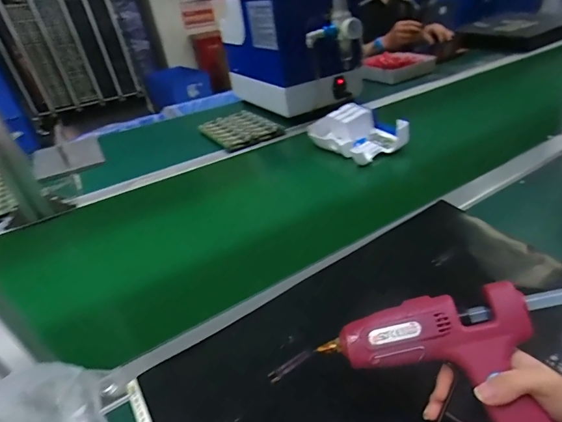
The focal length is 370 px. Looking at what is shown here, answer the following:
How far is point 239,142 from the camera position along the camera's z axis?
833 millimetres

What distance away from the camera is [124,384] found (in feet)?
1.264

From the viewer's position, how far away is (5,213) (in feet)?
2.259

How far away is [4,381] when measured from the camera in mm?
300

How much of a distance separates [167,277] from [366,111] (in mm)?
531

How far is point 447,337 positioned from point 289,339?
0.579ft

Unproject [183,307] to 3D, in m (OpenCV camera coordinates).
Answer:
(-0.183, 0.184, 0.714)

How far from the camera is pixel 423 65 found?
1198mm

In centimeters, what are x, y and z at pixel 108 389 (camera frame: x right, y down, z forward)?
(-16.8, 17.5, 37.6)

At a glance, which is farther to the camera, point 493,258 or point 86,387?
point 493,258

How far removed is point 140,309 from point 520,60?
4.943ft

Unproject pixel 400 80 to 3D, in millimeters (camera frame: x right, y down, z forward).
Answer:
(375, -409, 1116)

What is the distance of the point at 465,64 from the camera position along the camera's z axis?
1335 millimetres

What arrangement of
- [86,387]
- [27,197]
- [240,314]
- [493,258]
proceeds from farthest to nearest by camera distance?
[27,197] → [493,258] → [240,314] → [86,387]

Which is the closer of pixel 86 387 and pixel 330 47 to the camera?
pixel 86 387

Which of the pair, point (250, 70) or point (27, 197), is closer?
point (27, 197)

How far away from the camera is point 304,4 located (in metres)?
0.834

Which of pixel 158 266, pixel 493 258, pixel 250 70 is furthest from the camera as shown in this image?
pixel 250 70

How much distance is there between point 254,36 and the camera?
35.33 inches

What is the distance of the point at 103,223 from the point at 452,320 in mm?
641

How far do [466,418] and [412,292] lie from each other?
0.892 ft

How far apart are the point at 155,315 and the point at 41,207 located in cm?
27.1

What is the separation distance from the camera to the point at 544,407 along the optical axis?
0.244 metres
